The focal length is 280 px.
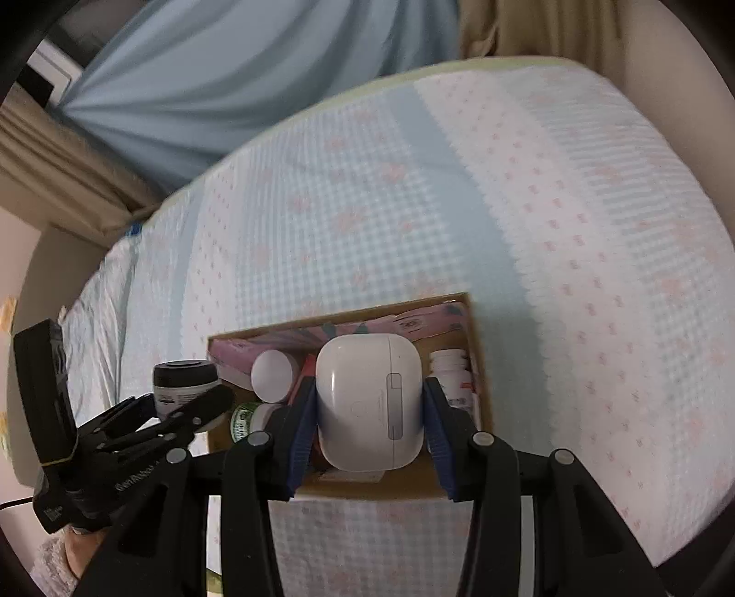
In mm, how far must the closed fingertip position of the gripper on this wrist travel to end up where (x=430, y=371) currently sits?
192

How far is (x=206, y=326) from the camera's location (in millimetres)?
476

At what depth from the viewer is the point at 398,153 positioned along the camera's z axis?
0.416 metres

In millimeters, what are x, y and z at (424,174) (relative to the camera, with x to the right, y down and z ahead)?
(86, -202, 387)

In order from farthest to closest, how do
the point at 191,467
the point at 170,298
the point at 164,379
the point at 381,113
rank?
the point at 170,298, the point at 381,113, the point at 164,379, the point at 191,467

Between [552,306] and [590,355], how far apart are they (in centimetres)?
7.5

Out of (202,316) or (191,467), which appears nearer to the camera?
(191,467)

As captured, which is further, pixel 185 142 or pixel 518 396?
pixel 185 142

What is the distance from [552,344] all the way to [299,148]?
57.1 cm

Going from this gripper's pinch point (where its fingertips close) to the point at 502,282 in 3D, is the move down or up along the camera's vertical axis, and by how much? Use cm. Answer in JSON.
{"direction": "up", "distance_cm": 6.9}

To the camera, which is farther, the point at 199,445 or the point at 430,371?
the point at 199,445

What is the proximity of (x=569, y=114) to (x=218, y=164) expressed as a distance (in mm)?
857

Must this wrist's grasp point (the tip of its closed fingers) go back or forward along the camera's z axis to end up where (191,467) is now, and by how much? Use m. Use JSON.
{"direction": "back", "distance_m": 0.068}

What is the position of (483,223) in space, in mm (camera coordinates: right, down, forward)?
(151, -111, 336)

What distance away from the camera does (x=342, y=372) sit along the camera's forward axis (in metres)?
0.119

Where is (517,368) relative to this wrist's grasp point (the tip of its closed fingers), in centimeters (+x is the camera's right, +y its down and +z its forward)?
(16.5, 2.9, 14.8)

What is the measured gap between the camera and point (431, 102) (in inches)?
16.71

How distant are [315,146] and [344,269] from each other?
30.1cm

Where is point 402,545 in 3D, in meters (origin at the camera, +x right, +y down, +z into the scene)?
(0.043, 0.290, 0.256)

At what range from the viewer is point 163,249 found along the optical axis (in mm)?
643

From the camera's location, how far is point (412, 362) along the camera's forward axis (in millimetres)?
122

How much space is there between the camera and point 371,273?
37.6 centimetres

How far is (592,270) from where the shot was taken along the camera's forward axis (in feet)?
0.874

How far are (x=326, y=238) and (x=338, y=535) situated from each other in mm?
430

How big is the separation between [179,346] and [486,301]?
0.568m

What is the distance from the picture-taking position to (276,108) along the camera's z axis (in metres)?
0.712

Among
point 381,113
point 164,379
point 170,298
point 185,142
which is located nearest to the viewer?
point 164,379
